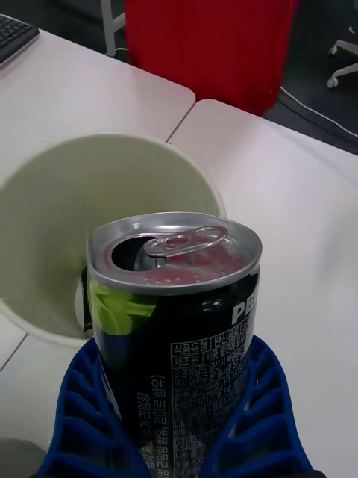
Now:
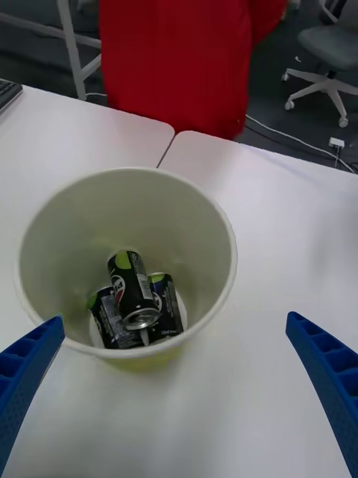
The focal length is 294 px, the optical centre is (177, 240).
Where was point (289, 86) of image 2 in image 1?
[335, 60]
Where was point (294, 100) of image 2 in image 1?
[338, 77]
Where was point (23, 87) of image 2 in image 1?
[40, 31]
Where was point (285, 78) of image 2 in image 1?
[333, 51]
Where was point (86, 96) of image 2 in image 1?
[115, 51]
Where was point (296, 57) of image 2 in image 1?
[350, 28]
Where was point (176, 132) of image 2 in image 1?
[196, 100]
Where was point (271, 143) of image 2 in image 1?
[305, 123]
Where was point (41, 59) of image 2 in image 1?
[73, 4]
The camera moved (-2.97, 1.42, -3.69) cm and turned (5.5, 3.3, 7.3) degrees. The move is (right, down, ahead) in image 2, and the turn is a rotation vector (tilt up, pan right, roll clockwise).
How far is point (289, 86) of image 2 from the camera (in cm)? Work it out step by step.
Same point in image 1: (335, 60)
Lens distortion: small
Without the rotation = (335, 60) rotated by (-5.5, -3.3, -7.3) degrees = (286, 85)
Parallax in x = 286 - 289 = -3 px, too small to triangulate
Estimated depth ≈ 231.5 cm
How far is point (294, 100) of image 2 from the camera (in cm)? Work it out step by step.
Same point in image 1: (338, 77)
Lens distortion: small
Without the rotation = (338, 77) rotated by (-5.5, -3.3, -7.3) degrees = (291, 99)
Parallax in x = 291 - 294 = -3 px, too small to triangulate
Estimated depth ≈ 219.9 cm
